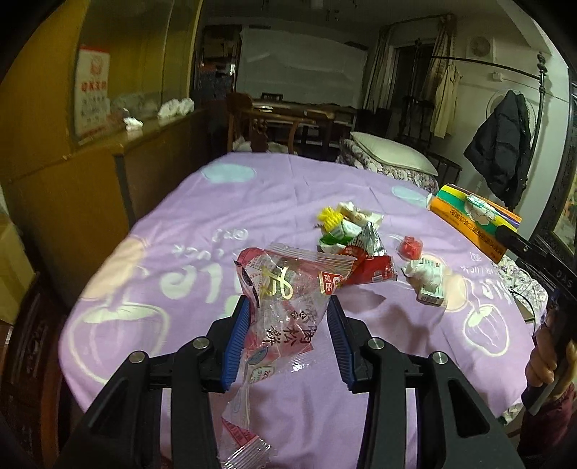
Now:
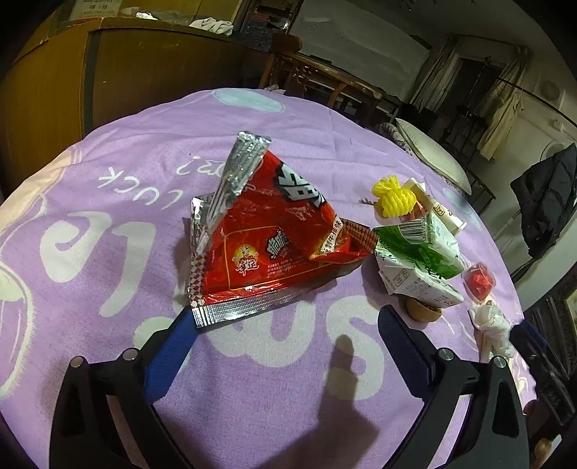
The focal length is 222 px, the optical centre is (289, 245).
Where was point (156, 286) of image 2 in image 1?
[228, 287]
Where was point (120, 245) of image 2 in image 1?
[206, 275]
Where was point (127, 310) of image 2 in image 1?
[218, 298]
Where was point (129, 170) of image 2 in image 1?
[187, 244]
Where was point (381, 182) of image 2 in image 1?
[321, 213]
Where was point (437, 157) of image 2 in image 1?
[395, 154]
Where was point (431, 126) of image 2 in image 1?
[388, 122]
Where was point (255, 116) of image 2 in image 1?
[238, 189]
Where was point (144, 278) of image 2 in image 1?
[222, 285]
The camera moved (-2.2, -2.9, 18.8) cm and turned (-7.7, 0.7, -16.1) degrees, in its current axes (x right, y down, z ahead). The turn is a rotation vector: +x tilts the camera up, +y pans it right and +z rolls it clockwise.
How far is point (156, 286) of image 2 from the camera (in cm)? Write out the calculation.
Same point in image 1: (228, 287)
Lens distortion: too large to triangulate
Depth by eye ≈ 10.1 cm
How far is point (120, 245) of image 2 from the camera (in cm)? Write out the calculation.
Same point in image 1: (206, 275)
Lens distortion: too large to triangulate
Depth by eye ≈ 10.3 cm
